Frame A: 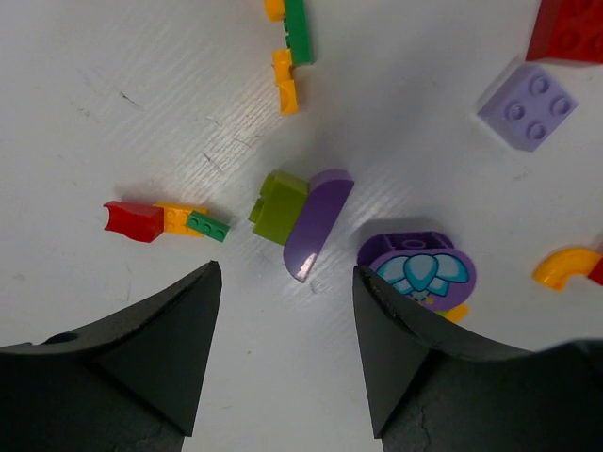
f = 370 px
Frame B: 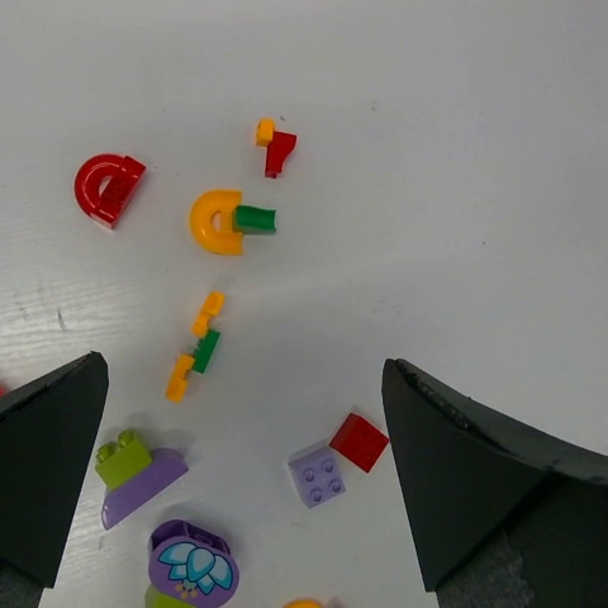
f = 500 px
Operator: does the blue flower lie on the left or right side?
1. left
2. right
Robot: 1. left
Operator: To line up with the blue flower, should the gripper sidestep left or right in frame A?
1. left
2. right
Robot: 2. right
